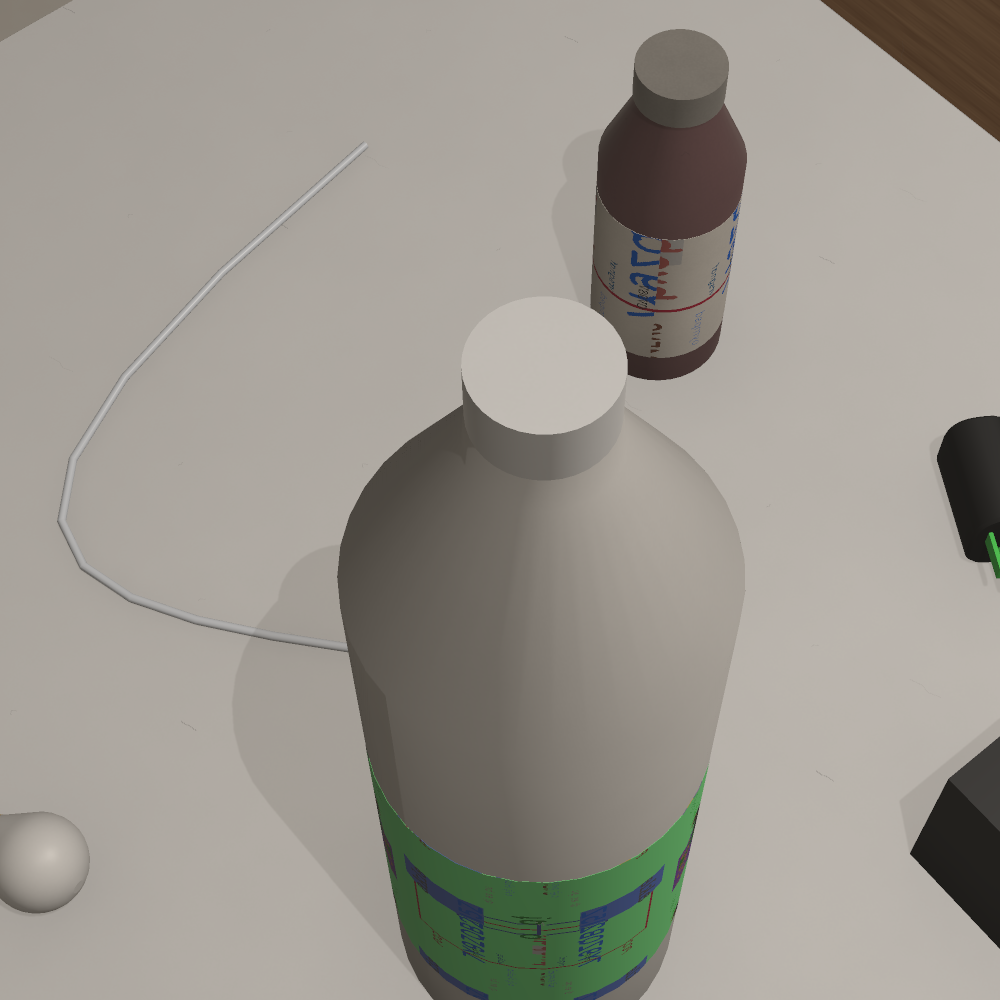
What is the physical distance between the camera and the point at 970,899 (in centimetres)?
59.9

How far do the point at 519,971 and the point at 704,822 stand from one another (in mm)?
124

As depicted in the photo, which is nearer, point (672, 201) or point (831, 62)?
point (672, 201)

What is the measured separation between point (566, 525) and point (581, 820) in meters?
0.091

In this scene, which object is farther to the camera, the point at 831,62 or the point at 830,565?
the point at 831,62

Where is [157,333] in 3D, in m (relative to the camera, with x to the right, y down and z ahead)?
(-0.131, -0.064, 0.725)

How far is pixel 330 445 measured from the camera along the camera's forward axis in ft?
2.294

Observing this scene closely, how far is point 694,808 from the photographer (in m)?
0.477

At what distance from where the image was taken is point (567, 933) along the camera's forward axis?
492mm

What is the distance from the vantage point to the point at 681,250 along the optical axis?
64.4 cm

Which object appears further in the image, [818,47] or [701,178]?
[818,47]

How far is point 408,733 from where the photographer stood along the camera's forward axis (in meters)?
0.403

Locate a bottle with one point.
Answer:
[668, 207]

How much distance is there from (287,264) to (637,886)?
0.343 metres

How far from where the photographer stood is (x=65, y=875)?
0.593 m

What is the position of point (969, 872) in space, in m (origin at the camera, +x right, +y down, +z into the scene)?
(0.145, 0.115, 0.588)

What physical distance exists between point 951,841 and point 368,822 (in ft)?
0.613

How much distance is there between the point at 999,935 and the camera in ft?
1.958
